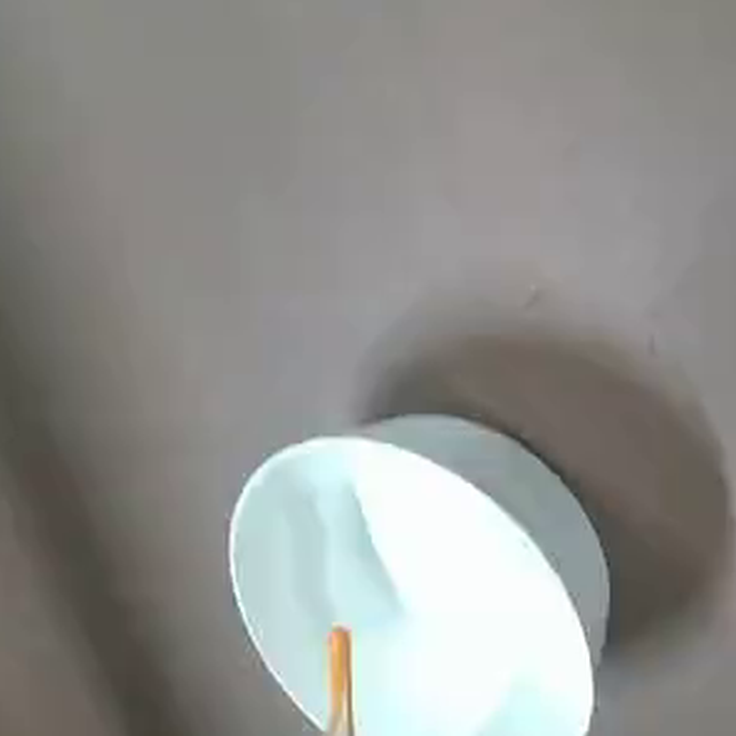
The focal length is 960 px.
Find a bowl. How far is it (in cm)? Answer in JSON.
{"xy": [420, 605], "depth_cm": 31.5}
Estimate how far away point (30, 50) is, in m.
0.31
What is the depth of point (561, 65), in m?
0.23
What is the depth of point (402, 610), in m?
0.32
